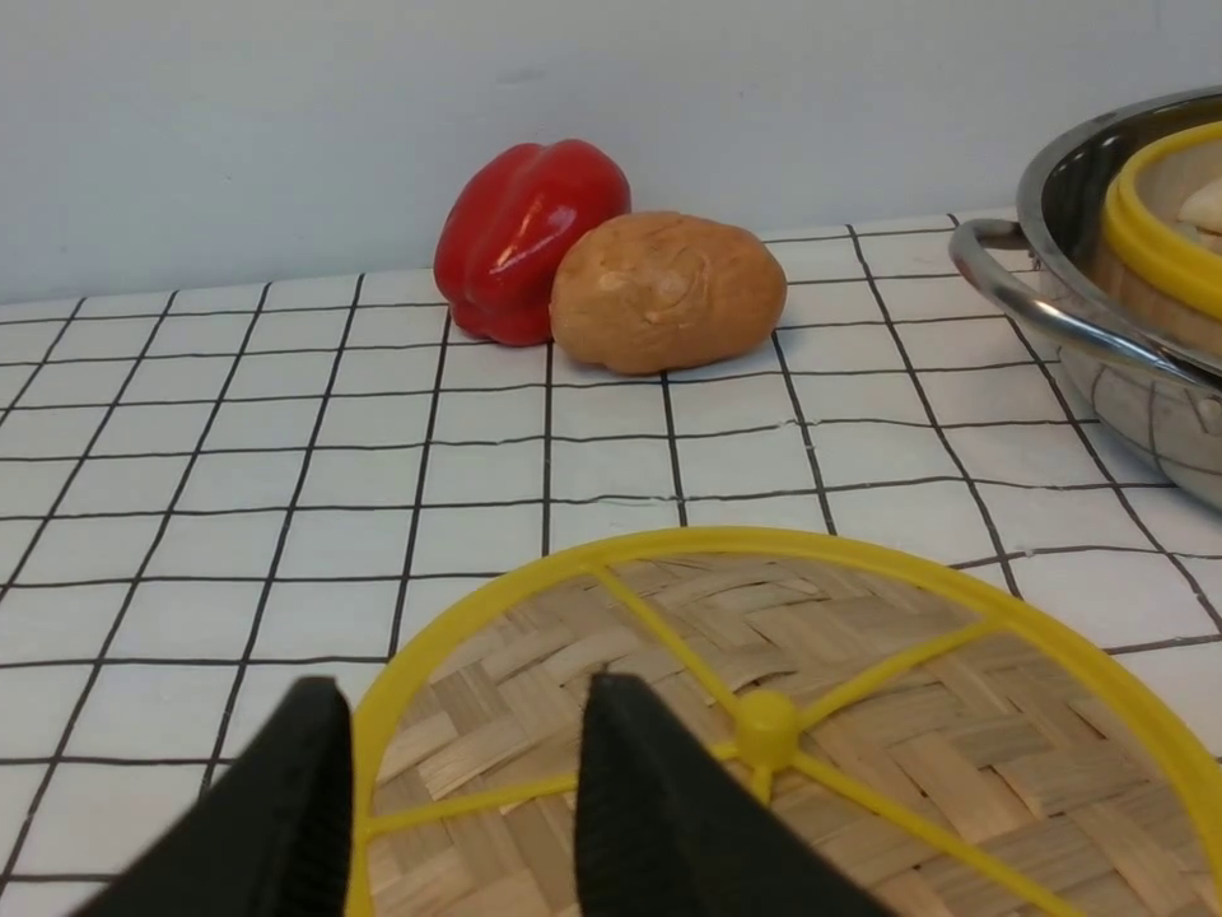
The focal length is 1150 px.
**Question:** Does the food at [670, 282] have a width larger than 40 millimetres?
**Answer:** Yes

**Question:** I'd like to know which is nearer the camera: the pot at [1162, 390] or the food at [670, 282].
**Answer:** The pot

**Question:** If you measured the food at [670, 282] with a tape, what would you get along its longest side, in mm?
**Answer:** 87 millimetres

